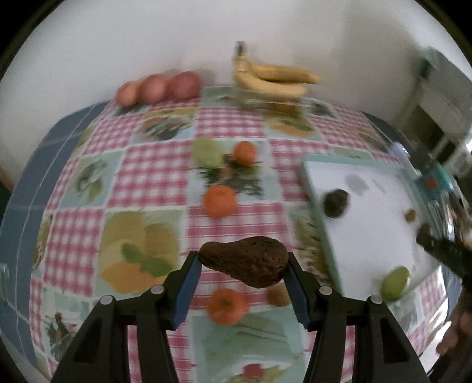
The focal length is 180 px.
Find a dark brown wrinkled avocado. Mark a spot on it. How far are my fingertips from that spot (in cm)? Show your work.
Where the fingertips would meet: pixel (238, 253), depth: about 13.1 cm
Dark brown wrinkled avocado: pixel (258, 261), depth: about 10.1 cm
Ahead = object depth - fingertip depth = 10.1 - 13.1 = -3.0 cm
Right of the fingertips: about 1.1 cm
Down from the fingertips: about -0.3 cm
Total distance = sqrt(ahead^2 + right^2 + down^2) = sqrt((-3.0)^2 + 1.1^2 + (-0.3)^2) = 3.2 cm
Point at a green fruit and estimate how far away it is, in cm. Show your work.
Pixel: (207, 150)
Edge pixels: (192, 152), (223, 152)
Size in the image = 223 - 192 = 31 px
True size: about 4.2 cm
Distance from the camera = focal length * true size / size in the image = 180 * 4.2 / 31 = 24.4 cm
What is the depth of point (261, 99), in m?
0.314
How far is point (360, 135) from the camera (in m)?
0.361
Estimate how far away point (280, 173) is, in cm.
26.3
